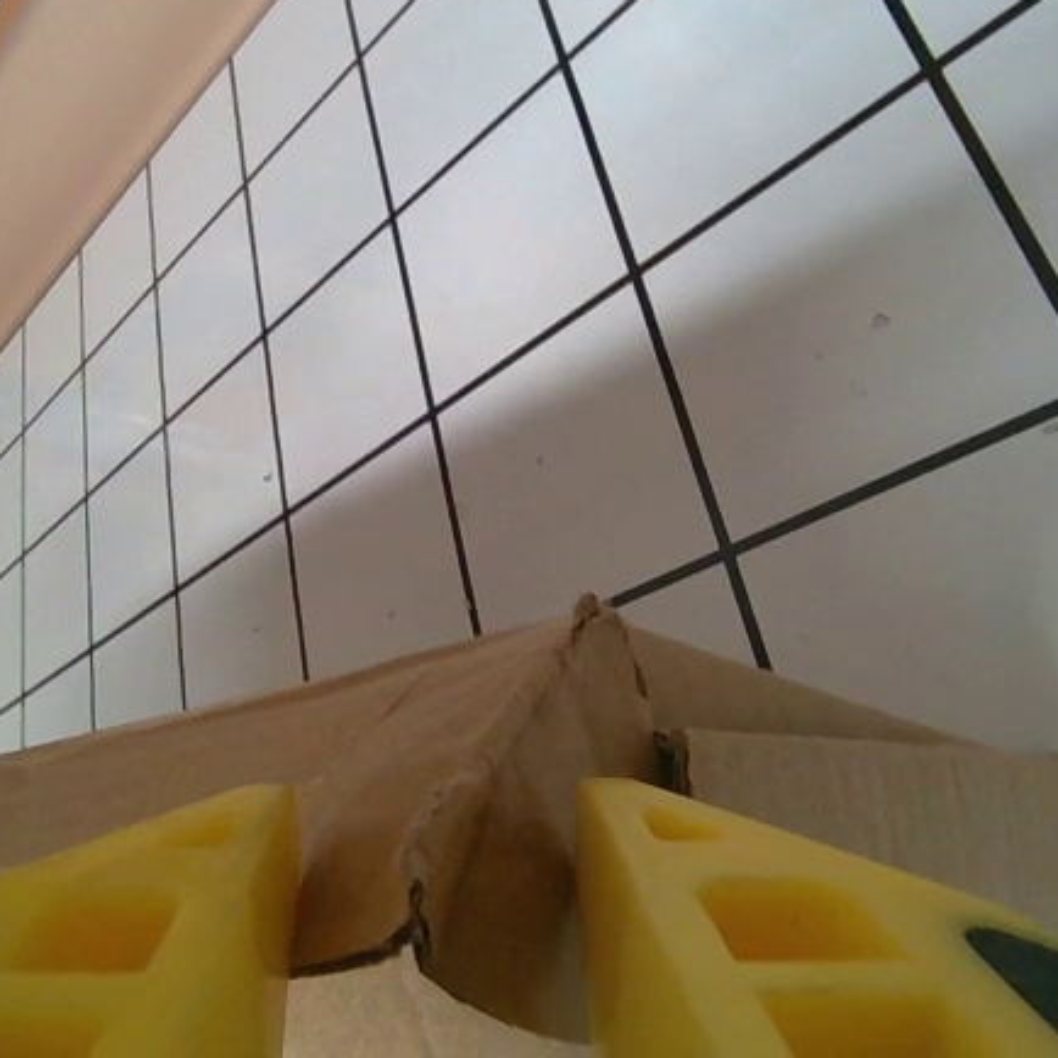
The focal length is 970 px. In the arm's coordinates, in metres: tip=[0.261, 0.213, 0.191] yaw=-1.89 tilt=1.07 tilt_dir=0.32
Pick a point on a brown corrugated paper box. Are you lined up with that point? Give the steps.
Brown corrugated paper box: at (437, 764)
Where the gripper would land if lowered vertically: (440, 838)
Offset right in the picture ≈ 0.001 m
Offset up in the picture ≈ 0.007 m
Picture right, in the arm's axes = (cos(yaw), sin(yaw)) = (cos(-1.89), sin(-1.89)) = (-0.314, -0.949)
Picture up, in the arm's axes = (-sin(yaw), cos(yaw)) = (0.949, -0.314)
Move = offset right · picture right + offset up · picture up = 0.001 · (-0.314, -0.949) + 0.007 · (0.949, -0.314) = (0.006, -0.003) m
New position = tip + move = (0.261, 0.213) + (0.006, -0.003) = (0.267, 0.210) m
Distance to move = √(0.006² + (-0.003)²) = 0.007 m
Lined up (within 0.02 m)? 0.007 < 0.02, so yes
